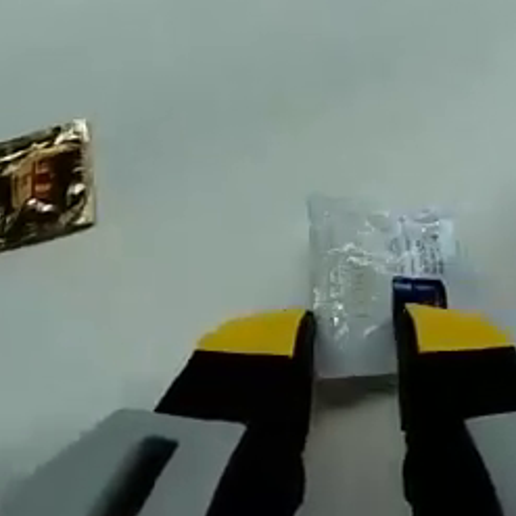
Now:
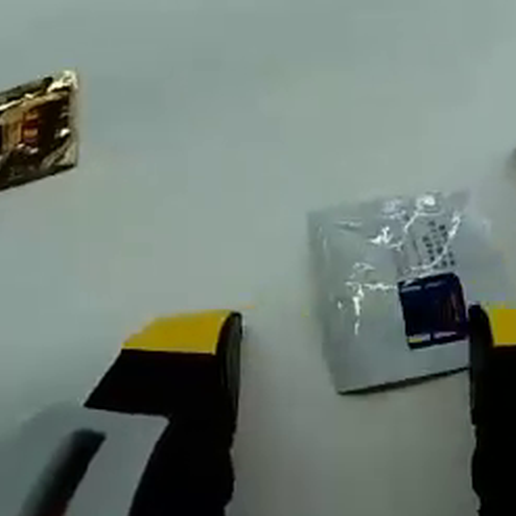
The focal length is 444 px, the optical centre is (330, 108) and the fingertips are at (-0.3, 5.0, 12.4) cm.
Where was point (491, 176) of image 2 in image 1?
[515, 229]
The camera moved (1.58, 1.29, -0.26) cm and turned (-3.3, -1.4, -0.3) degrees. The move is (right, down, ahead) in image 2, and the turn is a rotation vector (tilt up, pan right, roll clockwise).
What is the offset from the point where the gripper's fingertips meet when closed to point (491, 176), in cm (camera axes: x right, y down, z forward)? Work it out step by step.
Match in image 1: (515, 229)
Lens distortion: too large to triangulate
Depth by eye ≈ 16.6 cm
Right of the camera ≈ 6.4 cm
Down from the camera ≈ 2.7 cm
Offset = (right, down, depth) - fingertips = (6.4, 2.7, 16.6) - (-0.3, 5.0, 12.4) = (6.7, -2.3, 4.2) cm
Between the fingers? no
